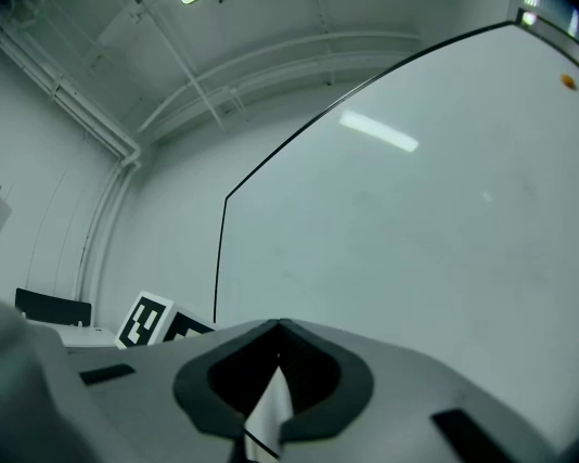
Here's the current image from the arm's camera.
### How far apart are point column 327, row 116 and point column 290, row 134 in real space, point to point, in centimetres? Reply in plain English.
In the real scene, point column 327, row 116 and point column 290, row 134 are separated by 107.9 centimetres, point to point.

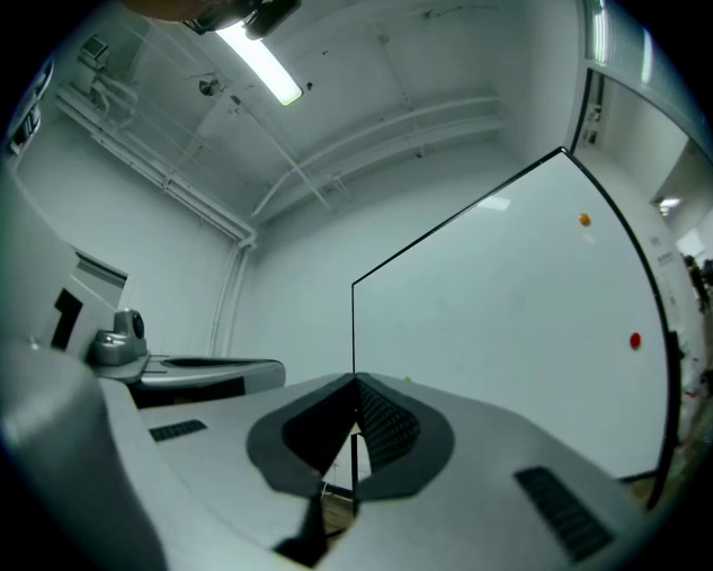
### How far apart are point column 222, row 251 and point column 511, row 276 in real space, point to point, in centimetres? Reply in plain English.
In the real scene, point column 222, row 251 and point column 511, row 276 are separated by 282.2 centimetres, point to point.

